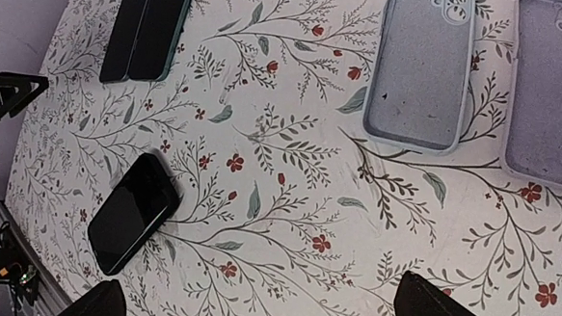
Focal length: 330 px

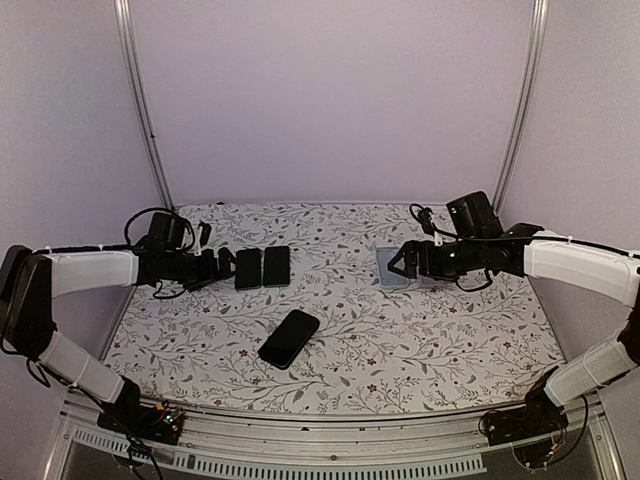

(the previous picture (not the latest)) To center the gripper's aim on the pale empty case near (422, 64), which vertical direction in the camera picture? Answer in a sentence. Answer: To point straight at the pale empty case near (422, 64), the robot's hand shifts in its camera picture up.
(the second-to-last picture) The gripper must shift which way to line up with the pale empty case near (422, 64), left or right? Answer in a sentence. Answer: With respect to the fingers, the pale empty case near (422, 64) is located on the right.
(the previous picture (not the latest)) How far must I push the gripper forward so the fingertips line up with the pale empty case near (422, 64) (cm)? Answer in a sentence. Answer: The gripper's remaining advance to be level with the pale empty case near (422, 64) is 16.6 centimetres.
